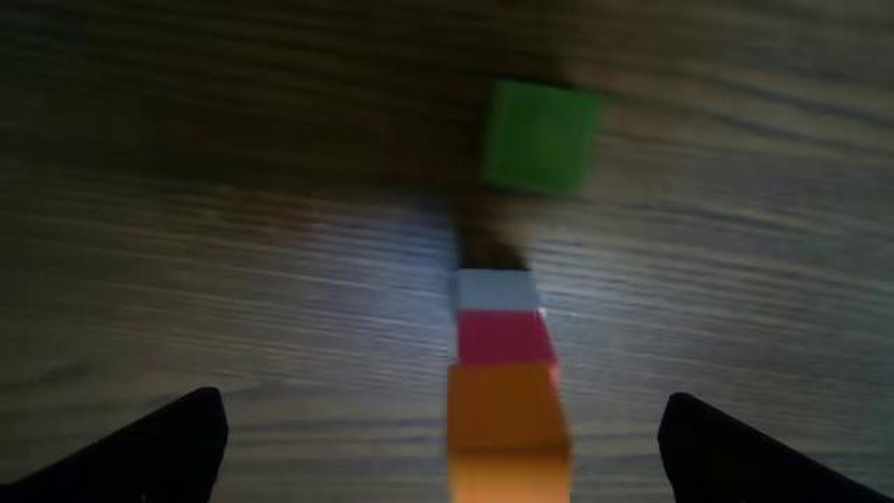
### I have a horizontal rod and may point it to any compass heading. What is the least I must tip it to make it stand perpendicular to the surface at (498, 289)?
1°

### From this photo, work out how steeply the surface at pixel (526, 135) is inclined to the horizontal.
1°

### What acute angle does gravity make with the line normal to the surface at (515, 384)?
85°

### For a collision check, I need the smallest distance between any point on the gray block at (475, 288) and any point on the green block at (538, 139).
34 mm

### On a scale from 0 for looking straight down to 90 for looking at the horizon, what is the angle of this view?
22°

